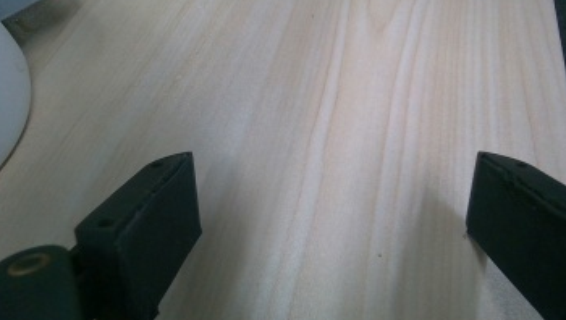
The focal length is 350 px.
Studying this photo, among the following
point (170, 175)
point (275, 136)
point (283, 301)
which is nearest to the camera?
point (170, 175)

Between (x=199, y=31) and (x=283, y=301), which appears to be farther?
(x=199, y=31)

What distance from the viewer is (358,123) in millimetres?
123

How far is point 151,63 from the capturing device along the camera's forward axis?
5.37 inches

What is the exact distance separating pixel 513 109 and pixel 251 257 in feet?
0.36

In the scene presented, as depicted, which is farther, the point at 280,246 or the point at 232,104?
the point at 232,104

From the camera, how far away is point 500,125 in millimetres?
122

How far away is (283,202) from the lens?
111 millimetres

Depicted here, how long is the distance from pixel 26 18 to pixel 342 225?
15.3cm

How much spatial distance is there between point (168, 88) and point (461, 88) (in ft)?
0.36

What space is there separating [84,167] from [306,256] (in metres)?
0.08

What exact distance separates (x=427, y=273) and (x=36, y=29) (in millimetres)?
172

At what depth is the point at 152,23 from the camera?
14.7 cm

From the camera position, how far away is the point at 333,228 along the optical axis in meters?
0.11

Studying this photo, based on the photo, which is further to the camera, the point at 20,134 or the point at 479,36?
the point at 479,36

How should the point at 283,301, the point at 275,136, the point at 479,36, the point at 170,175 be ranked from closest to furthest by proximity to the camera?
1. the point at 170,175
2. the point at 283,301
3. the point at 275,136
4. the point at 479,36

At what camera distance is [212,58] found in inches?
5.41

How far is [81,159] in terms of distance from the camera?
118 mm

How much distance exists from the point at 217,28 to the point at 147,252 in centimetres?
10.6

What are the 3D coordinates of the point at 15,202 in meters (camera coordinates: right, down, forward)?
(-0.082, 0.013, 0.112)

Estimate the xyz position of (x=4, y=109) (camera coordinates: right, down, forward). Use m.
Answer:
(-0.086, -0.016, 0.111)

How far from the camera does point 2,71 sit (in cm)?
11.2

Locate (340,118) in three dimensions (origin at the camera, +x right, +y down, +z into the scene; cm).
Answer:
(2.1, -1.5, 12.4)
